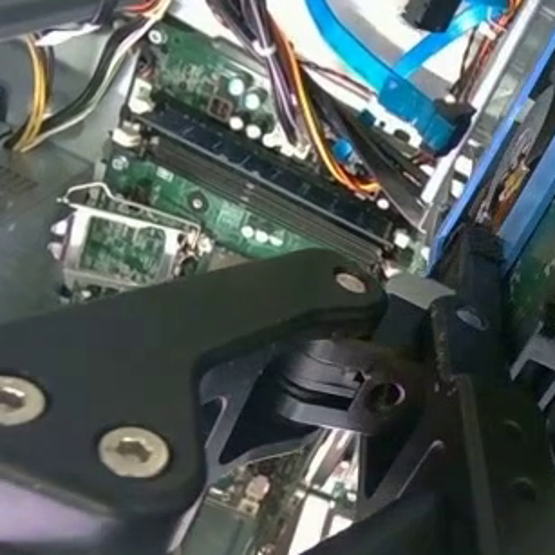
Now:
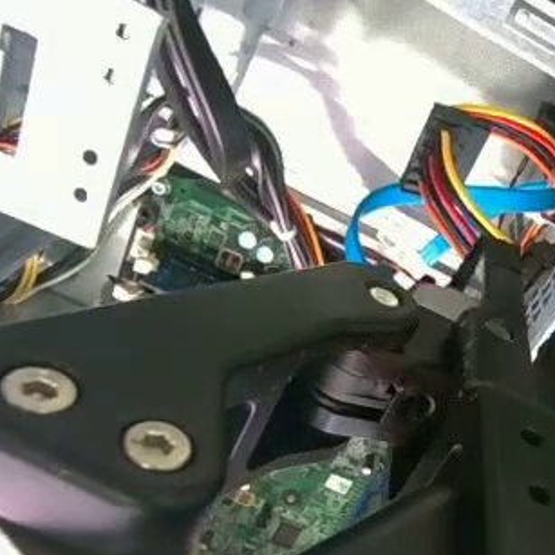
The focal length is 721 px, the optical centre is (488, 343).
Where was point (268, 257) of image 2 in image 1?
[255, 104]
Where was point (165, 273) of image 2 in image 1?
[160, 115]
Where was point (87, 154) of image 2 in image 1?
out of view
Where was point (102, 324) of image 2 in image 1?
on the gripper
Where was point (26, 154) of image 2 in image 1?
out of view
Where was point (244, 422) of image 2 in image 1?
on the gripper
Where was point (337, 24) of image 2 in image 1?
out of view
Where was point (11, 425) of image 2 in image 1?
on the gripper
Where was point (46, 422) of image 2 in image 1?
on the gripper
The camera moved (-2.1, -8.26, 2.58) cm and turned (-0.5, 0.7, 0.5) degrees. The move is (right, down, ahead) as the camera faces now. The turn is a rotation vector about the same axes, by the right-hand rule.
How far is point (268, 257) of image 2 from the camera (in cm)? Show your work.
In image 1: (255, 104)
Lens distortion: small
Without the rotation = (255, 104) rotated by (0.5, -0.7, -0.5) degrees = (242, 98)
Disparity in y = 98 - 257 = -159 px
Pixels from centre = 98 - 343 = -245 px
Depth = (focal length * move down - pixels from centre * move ahead) / disparity = (721 * (-8.26) - (-245) * 2.58) / (-159) = (-5955.46 - (-632.1)) / (-159) = -5323.36 / (-159) = 33.5 cm
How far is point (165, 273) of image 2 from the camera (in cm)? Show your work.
In image 1: (160, 115)
Lens distortion: small
Without the rotation = (160, 115) rotated by (0.5, -0.7, -0.5) degrees = (146, 110)
Disparity in y = 110 - 273 = -163 px
Pixels from centre = 110 - 343 = -233 px
Depth = (focal length * move down - pixels from centre * move ahead) / disparity = (721 * (-8.26) - (-233) * 2.58) / (-163) = (-5955.46 - (-601.14)) / (-163) = -5354.32 / (-163) = 32.8 cm
